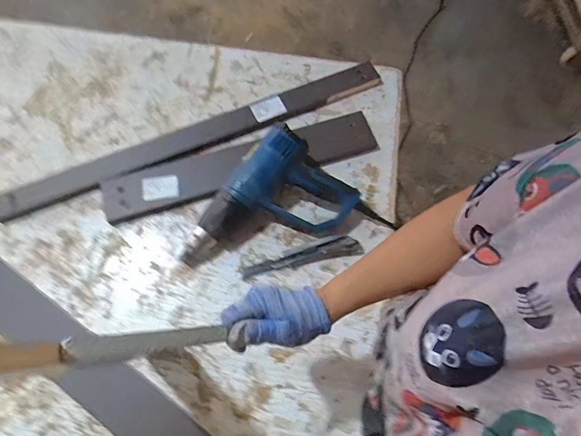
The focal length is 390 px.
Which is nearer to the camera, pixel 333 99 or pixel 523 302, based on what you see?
pixel 523 302

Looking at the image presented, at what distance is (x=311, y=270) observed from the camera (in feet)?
2.174

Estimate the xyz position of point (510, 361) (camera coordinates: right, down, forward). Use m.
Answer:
(0.132, 0.086, 0.233)

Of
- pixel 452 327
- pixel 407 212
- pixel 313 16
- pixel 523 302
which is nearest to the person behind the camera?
pixel 523 302

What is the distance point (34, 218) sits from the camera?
2.255 feet

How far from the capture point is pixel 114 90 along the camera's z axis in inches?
31.28

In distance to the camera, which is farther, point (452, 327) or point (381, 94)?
point (381, 94)

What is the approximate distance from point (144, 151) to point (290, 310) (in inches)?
18.61

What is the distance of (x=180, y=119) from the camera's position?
0.774 meters

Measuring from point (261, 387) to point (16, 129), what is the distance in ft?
2.204

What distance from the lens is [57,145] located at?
747 millimetres

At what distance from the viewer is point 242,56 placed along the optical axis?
2.700 feet

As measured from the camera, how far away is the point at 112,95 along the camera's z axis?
79.2 cm

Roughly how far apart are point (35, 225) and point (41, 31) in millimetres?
465

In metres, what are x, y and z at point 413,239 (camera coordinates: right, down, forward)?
(0.140, 0.024, 0.445)

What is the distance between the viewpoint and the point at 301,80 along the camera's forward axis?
0.800 metres

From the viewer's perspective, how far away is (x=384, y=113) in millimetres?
771

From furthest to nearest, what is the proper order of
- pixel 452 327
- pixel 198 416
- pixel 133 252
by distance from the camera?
1. pixel 133 252
2. pixel 198 416
3. pixel 452 327

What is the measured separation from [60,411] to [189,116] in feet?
1.790

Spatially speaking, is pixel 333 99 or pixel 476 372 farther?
pixel 333 99

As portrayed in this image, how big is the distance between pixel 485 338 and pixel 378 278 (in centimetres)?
19.9

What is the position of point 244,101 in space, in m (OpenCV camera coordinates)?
(-0.093, -0.234, 0.785)

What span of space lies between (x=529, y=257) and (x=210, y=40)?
1.818 m
